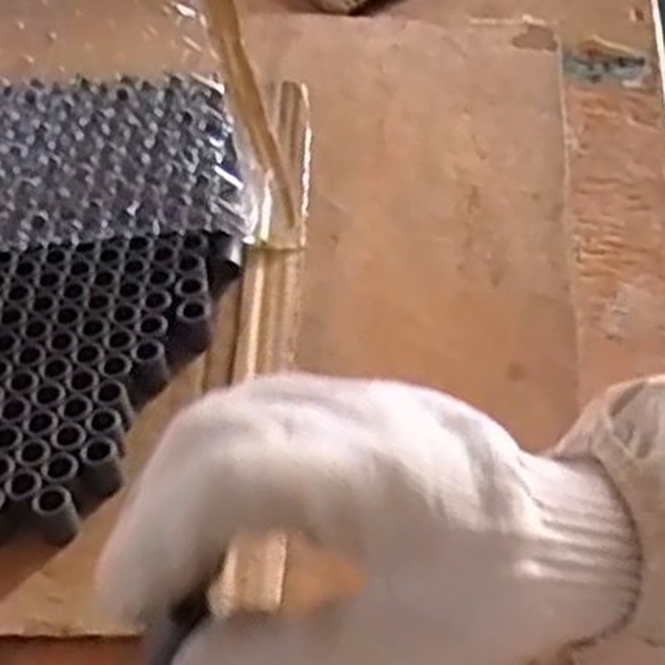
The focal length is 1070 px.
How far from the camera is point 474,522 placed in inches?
10.30

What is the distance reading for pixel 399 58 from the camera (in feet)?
2.05

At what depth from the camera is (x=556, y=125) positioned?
1.881ft

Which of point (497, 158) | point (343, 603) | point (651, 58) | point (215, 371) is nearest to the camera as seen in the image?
point (343, 603)

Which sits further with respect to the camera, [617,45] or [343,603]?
[617,45]

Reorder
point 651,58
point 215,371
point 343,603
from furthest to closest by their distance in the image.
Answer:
1. point 651,58
2. point 215,371
3. point 343,603

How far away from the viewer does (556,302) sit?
482 mm

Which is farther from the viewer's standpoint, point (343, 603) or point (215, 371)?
point (215, 371)

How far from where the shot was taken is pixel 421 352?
0.46m

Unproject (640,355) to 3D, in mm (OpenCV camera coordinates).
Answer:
(137, 10, 473)

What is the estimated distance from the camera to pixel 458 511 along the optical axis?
26.2cm

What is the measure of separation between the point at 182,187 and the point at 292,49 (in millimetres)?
173

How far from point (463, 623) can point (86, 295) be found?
262 millimetres

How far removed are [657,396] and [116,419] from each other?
0.21 metres

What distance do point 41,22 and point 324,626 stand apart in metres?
0.47

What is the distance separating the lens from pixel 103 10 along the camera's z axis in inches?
25.04

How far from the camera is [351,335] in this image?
18.66 inches

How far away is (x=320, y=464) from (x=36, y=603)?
7.24 inches

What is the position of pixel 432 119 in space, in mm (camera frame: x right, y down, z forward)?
(54, -116, 581)

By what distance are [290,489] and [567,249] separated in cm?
30.4

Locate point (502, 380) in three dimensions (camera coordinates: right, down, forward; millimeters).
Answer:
(72, 20, 451)

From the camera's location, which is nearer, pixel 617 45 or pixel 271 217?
pixel 271 217

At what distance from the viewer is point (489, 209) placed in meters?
0.53
